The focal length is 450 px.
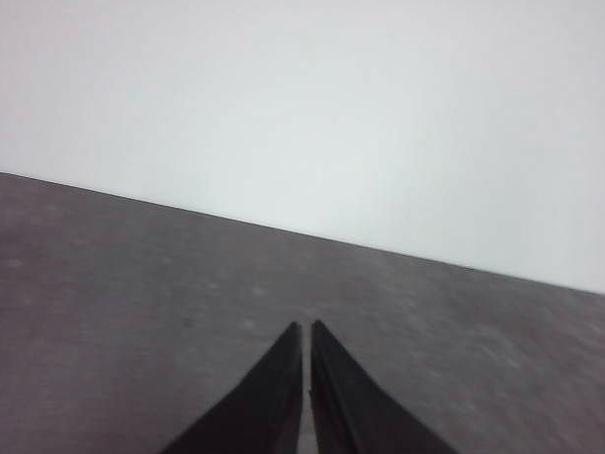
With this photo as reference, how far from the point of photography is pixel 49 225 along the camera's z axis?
0.629 meters

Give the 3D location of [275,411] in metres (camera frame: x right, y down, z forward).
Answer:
(-0.005, 0.033, 0.080)

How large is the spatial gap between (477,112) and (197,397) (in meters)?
0.658

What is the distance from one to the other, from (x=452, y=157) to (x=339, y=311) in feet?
1.227

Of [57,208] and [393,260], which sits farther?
[393,260]

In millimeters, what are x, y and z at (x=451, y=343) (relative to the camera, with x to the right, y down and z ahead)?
(229, 180, 691)

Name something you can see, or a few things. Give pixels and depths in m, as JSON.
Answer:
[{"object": "desk", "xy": [131, 286], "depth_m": 0.576}]

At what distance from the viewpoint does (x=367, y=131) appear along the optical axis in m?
0.778

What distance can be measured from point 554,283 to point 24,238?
1047mm

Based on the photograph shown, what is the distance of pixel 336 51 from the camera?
708 millimetres

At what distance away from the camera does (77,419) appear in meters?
0.404

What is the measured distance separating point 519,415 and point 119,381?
503 millimetres

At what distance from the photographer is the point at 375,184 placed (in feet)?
2.722

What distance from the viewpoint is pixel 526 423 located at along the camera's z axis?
58.8cm

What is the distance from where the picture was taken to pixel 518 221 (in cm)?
92.9

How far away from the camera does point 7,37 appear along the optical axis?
24.21 inches

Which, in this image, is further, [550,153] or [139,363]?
[550,153]
